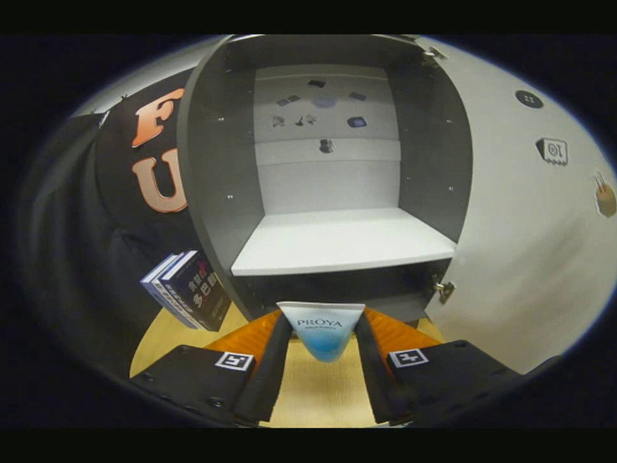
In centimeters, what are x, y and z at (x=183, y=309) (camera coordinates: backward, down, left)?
(-42.4, 21.7, 31.5)

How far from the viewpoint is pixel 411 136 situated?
41.1 cm

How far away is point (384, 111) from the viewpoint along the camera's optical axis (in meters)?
0.455

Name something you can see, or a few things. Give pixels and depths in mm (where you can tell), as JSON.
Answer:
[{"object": "cabinet", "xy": [213, 161], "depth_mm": 275}, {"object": "tube", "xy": [321, 330]}]

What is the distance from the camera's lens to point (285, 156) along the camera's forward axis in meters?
0.508

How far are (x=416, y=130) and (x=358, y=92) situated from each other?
20.4cm

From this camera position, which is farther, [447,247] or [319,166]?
[319,166]

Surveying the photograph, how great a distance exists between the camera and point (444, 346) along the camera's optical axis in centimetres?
6.6

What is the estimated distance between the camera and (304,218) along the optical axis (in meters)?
0.521

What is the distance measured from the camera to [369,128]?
18.85 inches

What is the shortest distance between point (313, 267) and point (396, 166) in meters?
0.404

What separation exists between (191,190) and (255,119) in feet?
1.184

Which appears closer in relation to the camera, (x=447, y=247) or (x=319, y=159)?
(x=447, y=247)

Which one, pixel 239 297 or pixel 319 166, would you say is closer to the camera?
pixel 239 297

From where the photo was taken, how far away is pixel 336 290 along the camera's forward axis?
1.807ft

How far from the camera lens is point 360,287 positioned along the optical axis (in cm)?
54.9

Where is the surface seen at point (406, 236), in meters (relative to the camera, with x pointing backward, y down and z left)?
(-0.390, 0.011, -0.196)

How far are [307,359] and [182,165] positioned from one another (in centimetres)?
50.3
